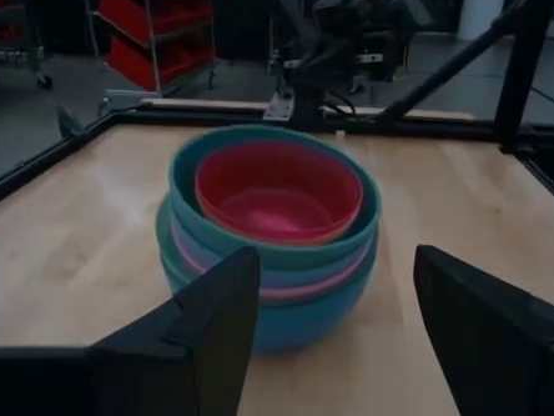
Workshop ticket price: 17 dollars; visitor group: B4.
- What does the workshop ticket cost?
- 17 dollars.
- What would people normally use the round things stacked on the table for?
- They are normally used for holding or serving food.
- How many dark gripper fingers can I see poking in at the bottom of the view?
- There are two gripper fingers.
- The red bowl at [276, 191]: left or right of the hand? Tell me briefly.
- Left, as far as I can tell.
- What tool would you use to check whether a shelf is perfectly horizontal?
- A spirit level.
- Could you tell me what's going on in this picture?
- A stack of colourful bowls, with a red one nested on top, sits on a light wooden table. Dark gripper fingers reach in from the bottom of the view. Behind the table there is some black equipment and a rack holding red bins.
